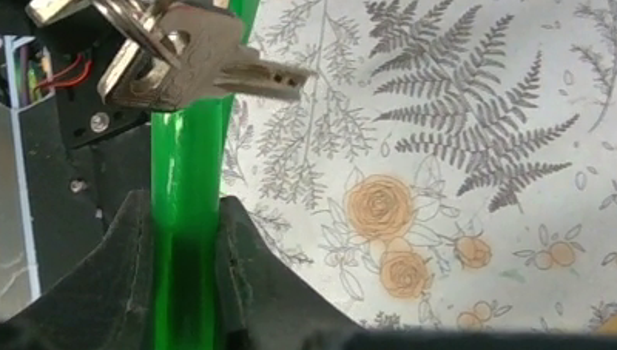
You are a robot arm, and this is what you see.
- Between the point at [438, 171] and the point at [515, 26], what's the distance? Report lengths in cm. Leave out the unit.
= 9.9
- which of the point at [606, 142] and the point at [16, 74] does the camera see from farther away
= point at [16, 74]
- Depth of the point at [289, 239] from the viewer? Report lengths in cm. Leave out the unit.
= 42.4
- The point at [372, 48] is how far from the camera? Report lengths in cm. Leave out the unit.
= 44.0
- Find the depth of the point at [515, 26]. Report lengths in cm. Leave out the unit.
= 41.9
